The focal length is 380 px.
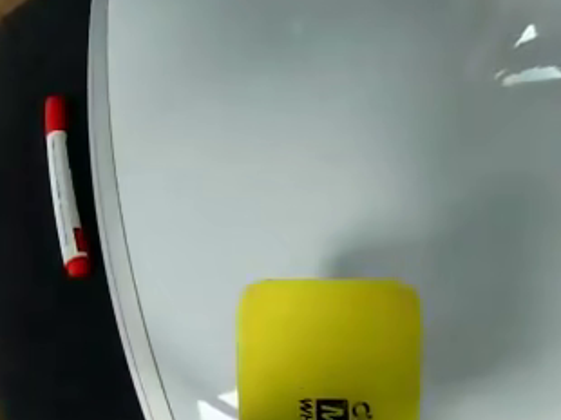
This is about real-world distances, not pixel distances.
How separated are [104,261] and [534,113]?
260 mm

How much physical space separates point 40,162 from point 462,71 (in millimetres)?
284

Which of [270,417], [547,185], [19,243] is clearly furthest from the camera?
[19,243]

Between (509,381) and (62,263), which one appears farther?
(62,263)

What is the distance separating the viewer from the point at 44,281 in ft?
0.709

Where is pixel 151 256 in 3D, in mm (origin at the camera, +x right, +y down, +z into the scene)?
(-70, 22, 198)

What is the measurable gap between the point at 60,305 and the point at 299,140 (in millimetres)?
174

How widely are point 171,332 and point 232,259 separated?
5.0cm

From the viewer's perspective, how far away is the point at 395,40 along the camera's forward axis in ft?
0.671

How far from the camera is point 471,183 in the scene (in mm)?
174

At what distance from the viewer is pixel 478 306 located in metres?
0.158

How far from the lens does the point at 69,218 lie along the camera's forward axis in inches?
8.37

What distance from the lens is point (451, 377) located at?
0.497 ft

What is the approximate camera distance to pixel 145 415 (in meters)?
0.176

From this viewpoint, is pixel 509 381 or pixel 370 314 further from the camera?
pixel 509 381

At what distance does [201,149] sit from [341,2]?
0.129 m

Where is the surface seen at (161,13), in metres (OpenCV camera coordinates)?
(-0.090, -0.150, 0.250)

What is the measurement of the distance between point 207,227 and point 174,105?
82mm

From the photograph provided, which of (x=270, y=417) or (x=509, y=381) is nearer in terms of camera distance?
(x=270, y=417)

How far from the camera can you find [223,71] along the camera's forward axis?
220 millimetres

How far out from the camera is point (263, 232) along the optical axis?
18.8cm

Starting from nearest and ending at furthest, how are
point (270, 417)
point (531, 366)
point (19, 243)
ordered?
1. point (270, 417)
2. point (531, 366)
3. point (19, 243)

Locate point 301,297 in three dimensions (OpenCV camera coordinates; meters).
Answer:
(0.005, 0.021, 0.092)
